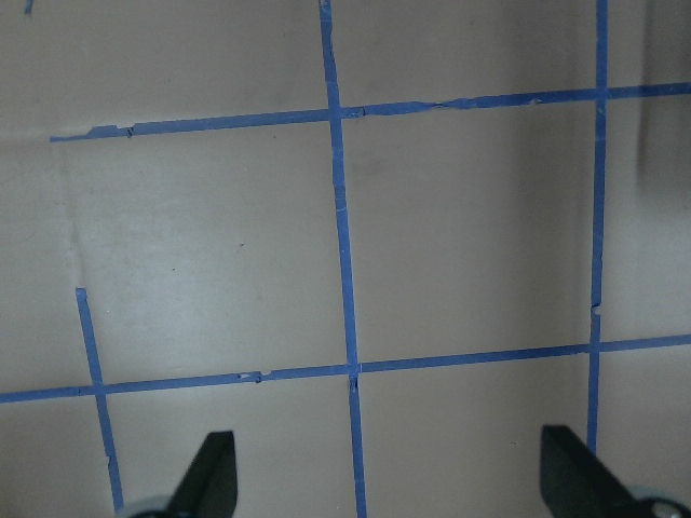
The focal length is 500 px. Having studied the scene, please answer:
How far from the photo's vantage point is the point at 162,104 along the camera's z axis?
1.424 ft

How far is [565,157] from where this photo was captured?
0.46 m

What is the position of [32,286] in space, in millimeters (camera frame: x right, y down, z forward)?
(-289, 25, 460)

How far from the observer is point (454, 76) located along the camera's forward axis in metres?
0.44

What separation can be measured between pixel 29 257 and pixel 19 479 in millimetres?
229

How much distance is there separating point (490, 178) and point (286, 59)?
208mm

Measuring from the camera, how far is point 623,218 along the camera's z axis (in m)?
0.47

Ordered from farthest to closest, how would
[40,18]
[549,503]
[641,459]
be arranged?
[641,459], [40,18], [549,503]

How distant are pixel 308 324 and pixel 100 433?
0.760 ft

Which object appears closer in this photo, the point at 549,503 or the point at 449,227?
the point at 549,503

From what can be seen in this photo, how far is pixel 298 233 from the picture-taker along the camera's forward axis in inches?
18.10

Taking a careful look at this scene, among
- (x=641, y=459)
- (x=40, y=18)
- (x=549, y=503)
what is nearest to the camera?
(x=549, y=503)

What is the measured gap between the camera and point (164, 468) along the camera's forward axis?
19.70 inches

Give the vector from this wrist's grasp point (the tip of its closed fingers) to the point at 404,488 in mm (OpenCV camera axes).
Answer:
(46, 177, 354)

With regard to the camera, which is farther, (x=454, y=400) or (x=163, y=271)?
(x=454, y=400)

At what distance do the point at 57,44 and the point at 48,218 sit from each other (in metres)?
0.15

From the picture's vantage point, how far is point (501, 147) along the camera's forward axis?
1.480ft

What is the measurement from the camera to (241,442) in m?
0.50

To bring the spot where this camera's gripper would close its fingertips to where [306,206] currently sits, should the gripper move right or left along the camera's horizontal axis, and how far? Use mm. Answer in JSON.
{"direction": "left", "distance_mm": 50}

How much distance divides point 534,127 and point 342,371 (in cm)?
28.7

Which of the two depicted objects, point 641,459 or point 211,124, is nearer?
point 211,124

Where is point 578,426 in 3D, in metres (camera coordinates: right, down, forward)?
(0.233, 0.170, 0.507)

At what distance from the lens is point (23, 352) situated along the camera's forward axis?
47.2 centimetres

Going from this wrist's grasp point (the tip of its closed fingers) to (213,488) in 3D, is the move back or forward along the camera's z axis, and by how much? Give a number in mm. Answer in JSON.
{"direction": "back", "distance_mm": 38}

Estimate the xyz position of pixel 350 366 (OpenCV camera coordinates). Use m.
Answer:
(0.002, 0.104, 0.487)

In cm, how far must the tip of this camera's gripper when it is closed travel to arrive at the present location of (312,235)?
31.4

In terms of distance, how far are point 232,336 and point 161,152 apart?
17.9 centimetres
